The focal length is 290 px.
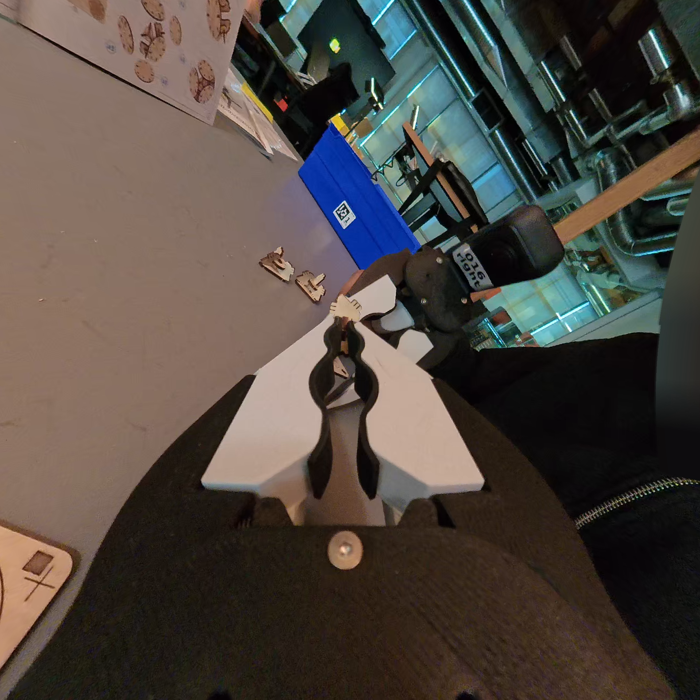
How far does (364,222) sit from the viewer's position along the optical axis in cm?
51.6

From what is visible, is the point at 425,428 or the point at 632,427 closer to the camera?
the point at 425,428

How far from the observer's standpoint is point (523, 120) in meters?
4.214

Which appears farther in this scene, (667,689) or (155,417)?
(155,417)

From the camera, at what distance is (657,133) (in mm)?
2760

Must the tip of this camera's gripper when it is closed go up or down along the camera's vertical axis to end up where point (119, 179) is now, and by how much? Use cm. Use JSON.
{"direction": "up", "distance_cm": 9.0}

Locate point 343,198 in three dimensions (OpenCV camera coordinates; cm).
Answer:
(-1.1, -27.2, 52.6)

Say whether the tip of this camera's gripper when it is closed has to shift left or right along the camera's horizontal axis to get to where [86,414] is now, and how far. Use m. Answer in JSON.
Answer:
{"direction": "left", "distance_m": 0.093}

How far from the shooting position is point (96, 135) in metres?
0.185

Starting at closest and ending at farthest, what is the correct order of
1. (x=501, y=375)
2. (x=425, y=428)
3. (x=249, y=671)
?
1. (x=249, y=671)
2. (x=425, y=428)
3. (x=501, y=375)

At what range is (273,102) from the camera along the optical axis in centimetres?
219.1

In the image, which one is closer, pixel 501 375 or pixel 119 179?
pixel 119 179

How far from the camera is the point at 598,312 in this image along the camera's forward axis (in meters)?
4.827

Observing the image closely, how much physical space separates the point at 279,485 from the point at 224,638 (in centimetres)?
2.6

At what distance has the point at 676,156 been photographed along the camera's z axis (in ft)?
6.984

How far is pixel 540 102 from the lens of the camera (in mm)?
3773

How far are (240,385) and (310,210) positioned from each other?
469mm

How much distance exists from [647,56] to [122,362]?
11.258ft

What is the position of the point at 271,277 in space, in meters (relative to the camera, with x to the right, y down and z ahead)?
(-0.071, -0.065, 0.264)

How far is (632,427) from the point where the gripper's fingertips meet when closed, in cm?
26.6

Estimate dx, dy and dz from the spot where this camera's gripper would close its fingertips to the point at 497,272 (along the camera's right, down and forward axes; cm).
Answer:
(10.5, -4.1, 5.7)

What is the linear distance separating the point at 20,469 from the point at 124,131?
0.236 metres

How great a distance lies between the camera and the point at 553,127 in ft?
13.343

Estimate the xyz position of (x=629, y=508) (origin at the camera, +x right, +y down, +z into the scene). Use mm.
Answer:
(196, 111, 206)

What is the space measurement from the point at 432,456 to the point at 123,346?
0.133m

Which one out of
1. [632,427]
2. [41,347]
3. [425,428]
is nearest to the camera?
[425,428]

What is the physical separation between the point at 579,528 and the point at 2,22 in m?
0.503
